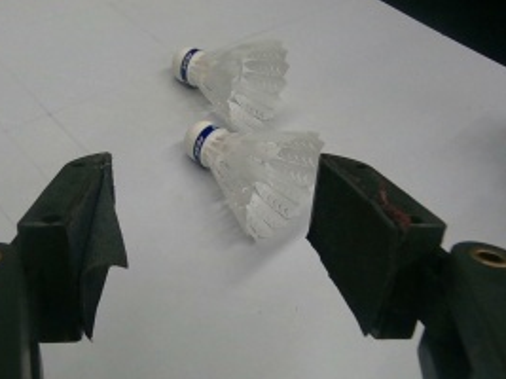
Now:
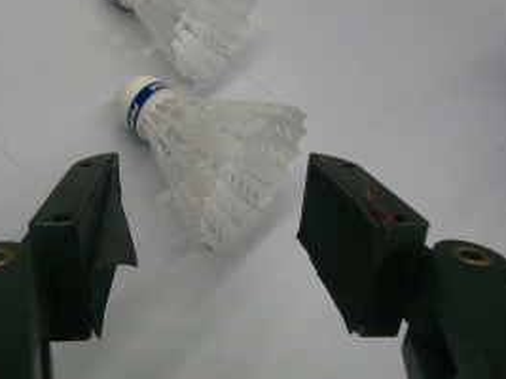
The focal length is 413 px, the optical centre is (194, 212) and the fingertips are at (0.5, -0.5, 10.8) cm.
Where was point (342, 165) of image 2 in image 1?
[354, 166]
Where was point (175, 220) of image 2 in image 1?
[225, 221]
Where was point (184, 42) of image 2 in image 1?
[232, 109]
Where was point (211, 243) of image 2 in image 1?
[254, 238]
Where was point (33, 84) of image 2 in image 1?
[122, 128]
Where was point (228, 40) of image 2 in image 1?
[264, 109]
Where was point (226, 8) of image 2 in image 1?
[263, 88]
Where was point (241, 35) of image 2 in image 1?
[274, 106]
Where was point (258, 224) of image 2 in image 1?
[288, 229]
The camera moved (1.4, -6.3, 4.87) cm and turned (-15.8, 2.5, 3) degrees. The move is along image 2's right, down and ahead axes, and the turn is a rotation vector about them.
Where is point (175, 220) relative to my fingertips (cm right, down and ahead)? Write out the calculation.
Match in image 1: (225, 221)
Lens distortion: small
With the camera's turn undone = (225, 221) rotated by (15.8, -2.5, -3) degrees = (205, 104)
Parallax in y = 104 - 220 = -116 px
Pixels from centre = 104 - 212 = -108 px
Depth = (focal length * move down - pixels from centre * move ahead) / parallax = (413 * (-6.3) - (-108) * 4.87) / (-116) = (-2601.9 - (-525.96)) / (-116) = -2075.94 / (-116) = 17.9 cm
Right of the camera = (x - centre x) * depth / focal length = (175 - 194) * 17.9 / 413 = -0.8 cm
Down from the camera = (y - centre y) * depth / focal length = (220 - 212) * 17.9 / 413 = 0.3 cm
Offset = (right, down, depth) - fingertips = (-0.8, 0.3, 17.9) - (0.5, -0.5, 10.8) = (-1.3, 0.8, 7.1) cm
Would the fingertips close on that exact spot? no
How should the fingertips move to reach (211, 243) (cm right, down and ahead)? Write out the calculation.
Match in image 1: (254, 238)
Lens distortion: small
With the camera's turn undone = (254, 238) rotated by (15.8, -2.5, -3) degrees = (235, 120)
Parallax in y = 120 - 243 = -123 px
Pixels from centre = 120 - 212 = -92 px
Depth = (focal length * move down - pixels from centre * move ahead) / parallax = (413 * (-6.3) - (-92) * 4.87) / (-123) = (-2601.9 - (-448.04)) / (-123) = -2153.86 / (-123) = 17.5 cm
Right of the camera = (x - centre x) * depth / focal length = (211 - 194) * 17.5 / 413 = 0.7 cm
Down from the camera = (y - centre y) * depth / focal length = (243 - 212) * 17.5 / 413 = 1.3 cm
Offset = (right, down, depth) - fingertips = (0.7, 1.3, 17.5) - (0.5, -0.5, 10.8) = (0.2, 1.8, 6.7) cm
Would the fingertips close on that exact spot? no
